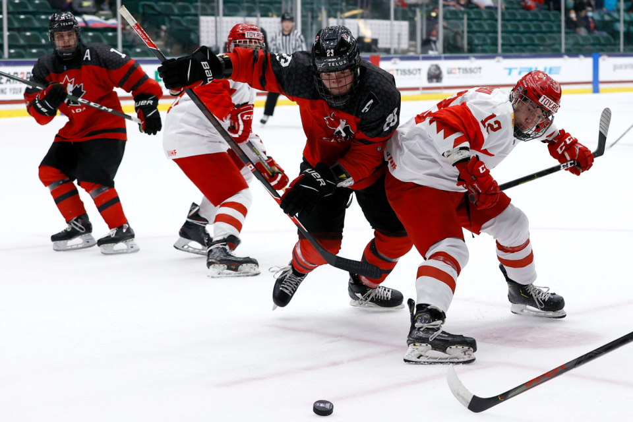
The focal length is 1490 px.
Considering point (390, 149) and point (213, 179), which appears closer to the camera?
point (390, 149)

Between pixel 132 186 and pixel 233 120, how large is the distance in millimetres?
4352

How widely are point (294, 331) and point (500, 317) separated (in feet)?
2.46

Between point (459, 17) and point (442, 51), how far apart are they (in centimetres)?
152

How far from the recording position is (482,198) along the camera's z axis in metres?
4.28

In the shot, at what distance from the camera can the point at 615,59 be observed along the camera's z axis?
29172 millimetres

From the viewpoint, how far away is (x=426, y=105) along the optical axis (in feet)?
75.9

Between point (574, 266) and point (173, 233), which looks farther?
point (173, 233)

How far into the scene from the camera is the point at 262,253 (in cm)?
741

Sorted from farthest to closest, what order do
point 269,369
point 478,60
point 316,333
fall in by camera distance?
point 478,60 → point 316,333 → point 269,369

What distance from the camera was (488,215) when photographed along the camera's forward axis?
4836 mm

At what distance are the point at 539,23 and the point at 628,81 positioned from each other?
2.49m

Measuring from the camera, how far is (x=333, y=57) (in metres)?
4.36

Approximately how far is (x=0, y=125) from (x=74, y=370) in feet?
44.1

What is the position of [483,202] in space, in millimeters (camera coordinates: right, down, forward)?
(482, -26, 4293)

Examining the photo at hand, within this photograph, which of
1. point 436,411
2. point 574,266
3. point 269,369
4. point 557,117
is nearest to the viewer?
point 436,411

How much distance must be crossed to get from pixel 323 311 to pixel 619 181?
5871 mm

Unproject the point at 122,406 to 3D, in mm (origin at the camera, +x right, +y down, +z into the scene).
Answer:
(-462, 465, 3545)

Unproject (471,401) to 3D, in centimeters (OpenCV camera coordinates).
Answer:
(36, 44, 344)

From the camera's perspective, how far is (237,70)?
4719 mm

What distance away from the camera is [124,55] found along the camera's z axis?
7926 millimetres

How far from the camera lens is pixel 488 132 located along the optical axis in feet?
14.7

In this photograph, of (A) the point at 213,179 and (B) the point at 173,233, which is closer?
(A) the point at 213,179
